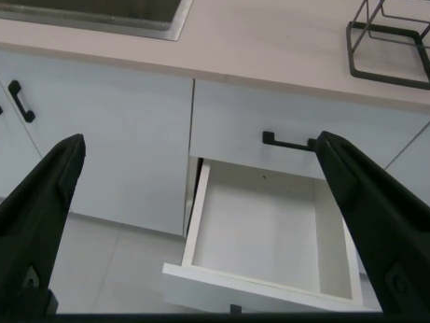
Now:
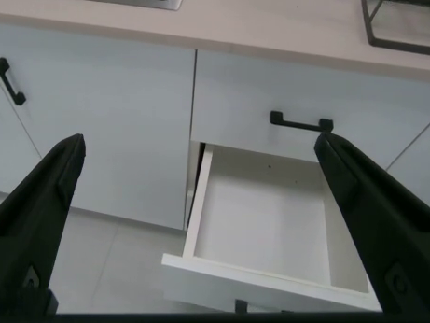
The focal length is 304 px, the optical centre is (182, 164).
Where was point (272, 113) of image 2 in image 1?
[265, 133]
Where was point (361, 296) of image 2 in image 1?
[346, 302]
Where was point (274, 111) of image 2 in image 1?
[266, 131]
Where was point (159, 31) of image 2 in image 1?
[160, 62]
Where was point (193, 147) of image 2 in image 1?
[192, 161]
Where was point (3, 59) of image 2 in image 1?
[15, 81]
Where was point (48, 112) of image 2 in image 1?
[56, 128]
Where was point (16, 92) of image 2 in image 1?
[26, 111]
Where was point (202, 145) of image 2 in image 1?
[200, 160]
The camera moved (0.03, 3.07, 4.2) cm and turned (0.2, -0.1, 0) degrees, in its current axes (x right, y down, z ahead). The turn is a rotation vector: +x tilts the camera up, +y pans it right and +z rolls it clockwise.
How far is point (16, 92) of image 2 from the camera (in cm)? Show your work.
Match in image 1: (26, 111)
Lens distortion: small
With the camera's turn undone = (26, 111) rotated by (-0.2, 0.1, 0) degrees = (27, 112)
Shift in y = 112 - 92 = 20 px
Pixels from centre = 112 - 164 = -52 px
Depth = (focal length * move down - pixels from centre * move ahead) / shift = (304 * 3.07 - (-52) * 4.2) / 20 = (933.28 - (-218.4)) / 20 = 1151.68 / 20 = 57.6 cm
